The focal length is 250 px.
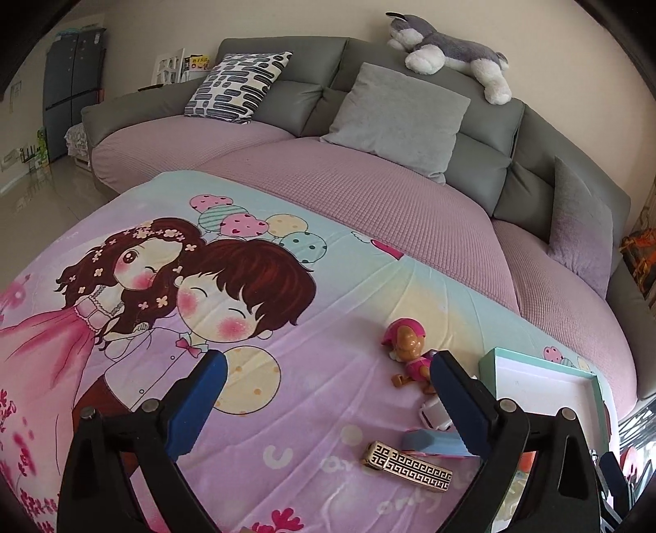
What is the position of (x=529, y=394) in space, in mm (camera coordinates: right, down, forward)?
(252, 139, 215)

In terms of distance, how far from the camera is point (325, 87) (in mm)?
819

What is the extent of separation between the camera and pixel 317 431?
0.559ft

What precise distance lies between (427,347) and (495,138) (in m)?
0.912

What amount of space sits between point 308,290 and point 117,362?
20.7 cm

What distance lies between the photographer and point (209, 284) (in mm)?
236

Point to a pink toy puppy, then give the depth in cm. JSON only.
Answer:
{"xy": [405, 349], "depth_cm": 20.6}

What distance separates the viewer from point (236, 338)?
0.210 m

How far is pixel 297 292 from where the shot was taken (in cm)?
25.8

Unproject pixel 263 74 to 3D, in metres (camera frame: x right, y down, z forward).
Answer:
(-0.248, -0.807, 0.708)

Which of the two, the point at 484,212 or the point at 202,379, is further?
the point at 484,212

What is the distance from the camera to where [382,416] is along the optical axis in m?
0.187

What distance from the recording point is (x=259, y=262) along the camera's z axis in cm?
27.4

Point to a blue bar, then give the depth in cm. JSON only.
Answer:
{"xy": [431, 442], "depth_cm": 14.3}

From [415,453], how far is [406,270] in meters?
0.232

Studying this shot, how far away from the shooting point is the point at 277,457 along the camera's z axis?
0.488 ft

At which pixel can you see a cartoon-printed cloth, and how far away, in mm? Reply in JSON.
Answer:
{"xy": [286, 410], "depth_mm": 178}

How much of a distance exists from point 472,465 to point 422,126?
0.807 meters

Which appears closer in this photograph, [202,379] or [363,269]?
[202,379]

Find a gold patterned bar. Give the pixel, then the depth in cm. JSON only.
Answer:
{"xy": [407, 471], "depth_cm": 14.6}

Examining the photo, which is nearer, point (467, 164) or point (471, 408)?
point (471, 408)
